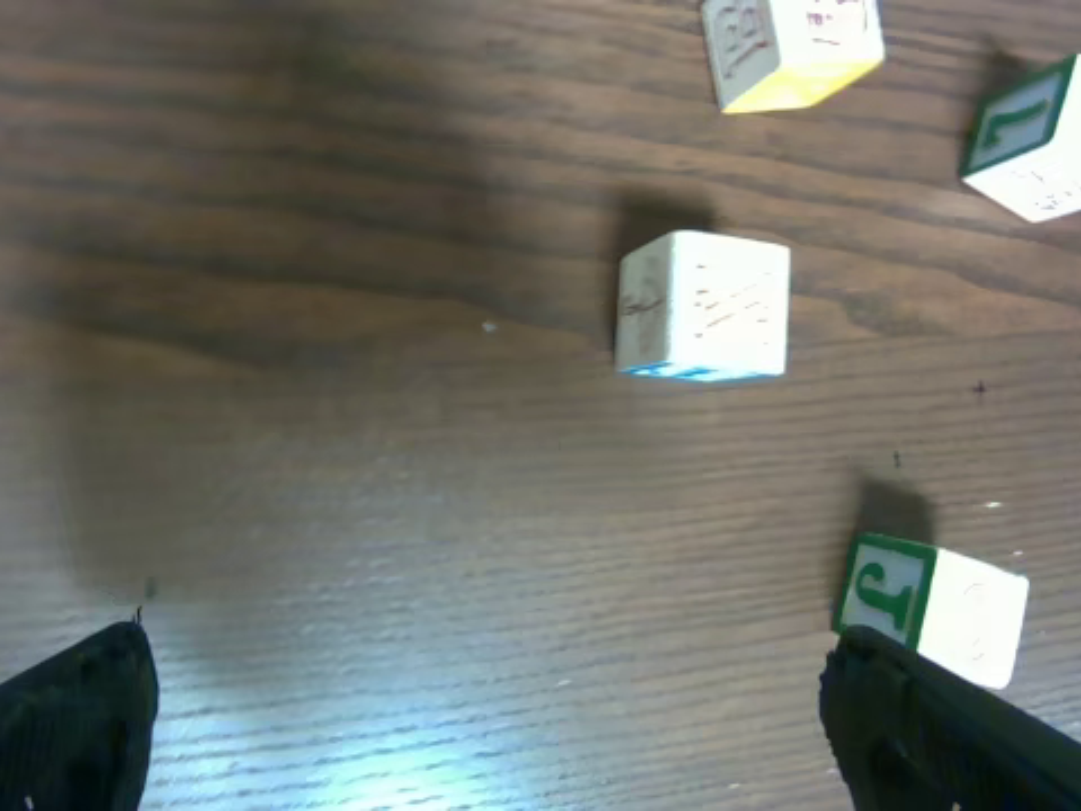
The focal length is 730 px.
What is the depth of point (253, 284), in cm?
16.6
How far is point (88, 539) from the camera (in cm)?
15.5
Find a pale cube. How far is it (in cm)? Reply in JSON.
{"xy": [1055, 158], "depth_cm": 19.7}
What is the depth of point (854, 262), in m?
0.211
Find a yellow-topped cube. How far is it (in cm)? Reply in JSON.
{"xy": [793, 48], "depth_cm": 17.3}
